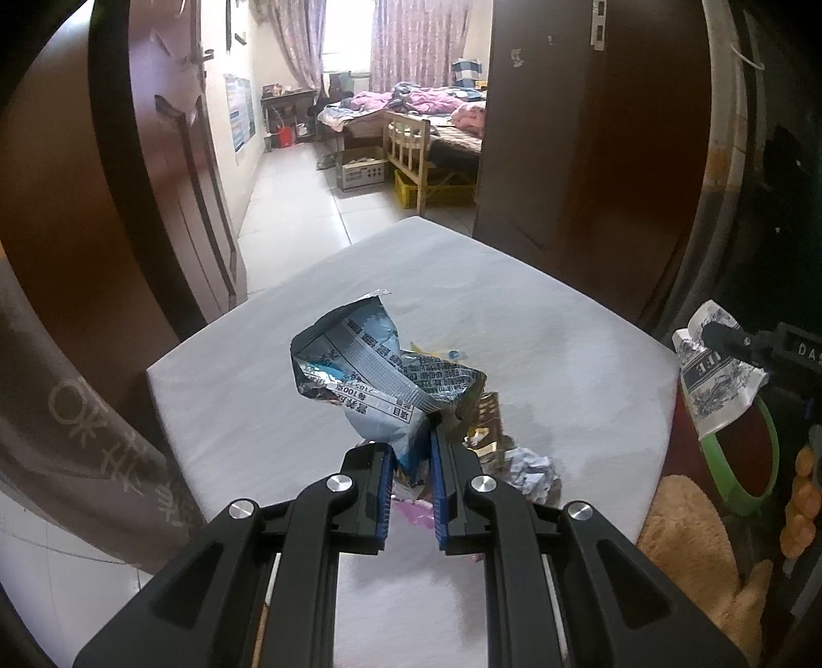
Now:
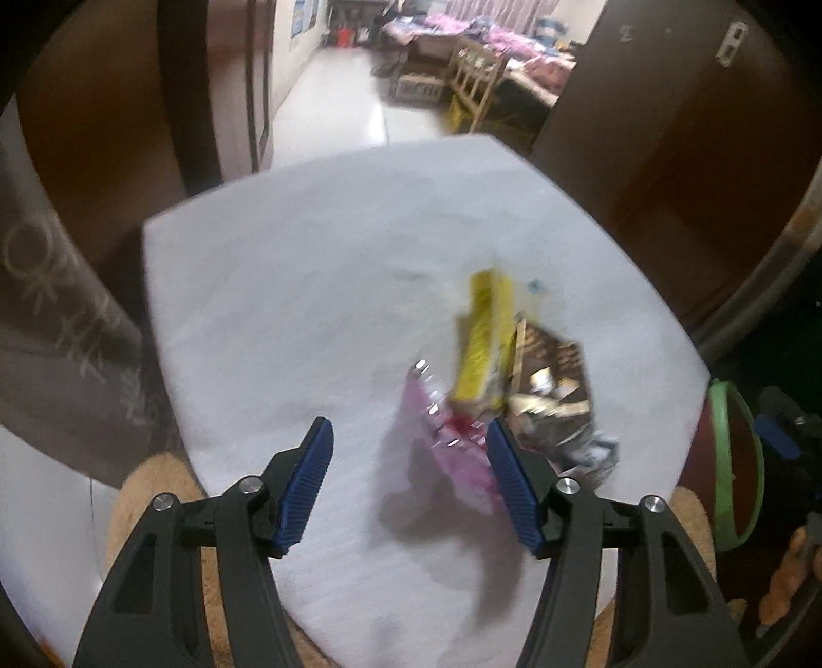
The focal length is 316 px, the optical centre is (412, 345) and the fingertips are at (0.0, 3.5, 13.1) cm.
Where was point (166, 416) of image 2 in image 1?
[197, 517]
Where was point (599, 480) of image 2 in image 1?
[537, 500]
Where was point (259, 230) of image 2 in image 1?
[239, 361]
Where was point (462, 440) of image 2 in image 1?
[413, 494]
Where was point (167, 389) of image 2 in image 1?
[194, 495]
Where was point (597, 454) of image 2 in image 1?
[531, 479]
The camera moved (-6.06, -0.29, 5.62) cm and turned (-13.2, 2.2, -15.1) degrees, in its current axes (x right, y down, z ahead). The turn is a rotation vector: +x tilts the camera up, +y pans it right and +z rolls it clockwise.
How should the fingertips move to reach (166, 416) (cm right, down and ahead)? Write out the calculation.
Match in image 1: (197, 517)
Lens distortion: too large to triangulate
Depth by eye ≈ 23.4 cm
Right of the camera ≈ -24.2 cm
Down from the camera ≈ 6.9 cm
Offset = (right, down, depth) - fingertips = (-24.2, 6.9, 23.4) - (0.0, 3.5, 13.1) = (-24.2, 3.4, 10.3) cm
Would closing now pinch that exact spot? no
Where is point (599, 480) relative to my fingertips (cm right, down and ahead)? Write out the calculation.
Match in image 1: (537, 500)
Lens distortion: too large to triangulate
Depth by eye ≈ 16.2 cm
Right of the camera ≈ 12.0 cm
Down from the camera ≈ 8.6 cm
Offset = (right, down, depth) - fingertips = (12.0, 8.6, 16.2) - (0.0, 3.5, 13.1) = (12.0, 5.1, 3.1) cm
Would closing now pinch that exact spot? no
